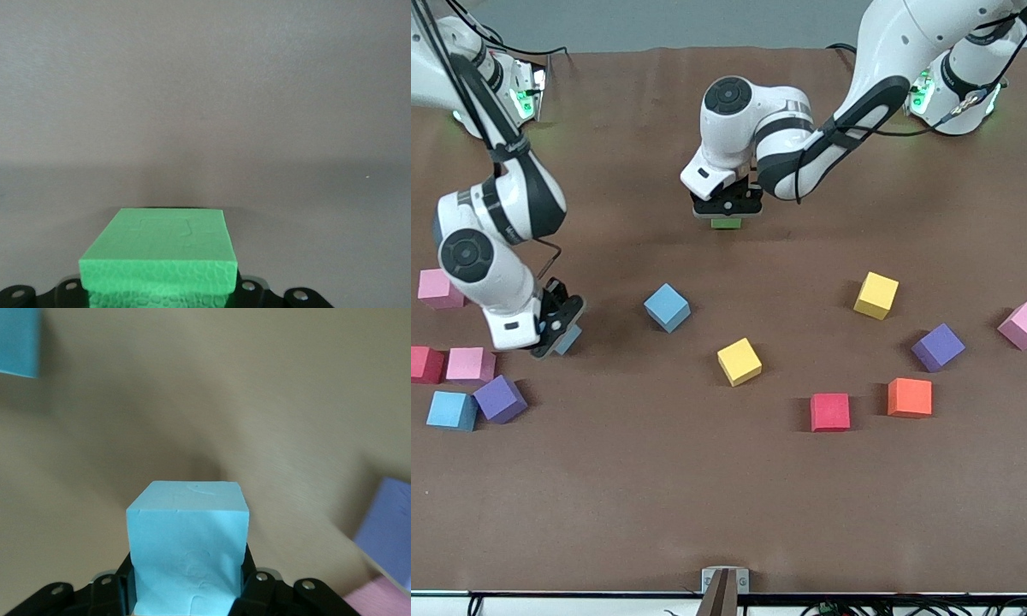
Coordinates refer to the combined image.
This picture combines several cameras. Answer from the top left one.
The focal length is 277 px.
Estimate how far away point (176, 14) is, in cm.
15.9
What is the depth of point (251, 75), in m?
0.17
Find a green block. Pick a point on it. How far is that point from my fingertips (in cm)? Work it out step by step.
Where the fingertips would meet: at (167, 270), depth ≈ 16.4 cm
Green block: at (158, 265), depth ≈ 10.1 cm
Ahead = object depth - fingertip depth = 10.1 - 16.4 = -6.3 cm
Right of the fingertips ≈ 0.1 cm
Down from the fingertips ≈ -2.6 cm
Total distance = √(ahead² + right² + down²) = √((-6.3)² + 0.1² + (-2.6)²) = 6.8 cm
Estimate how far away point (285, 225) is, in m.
0.18
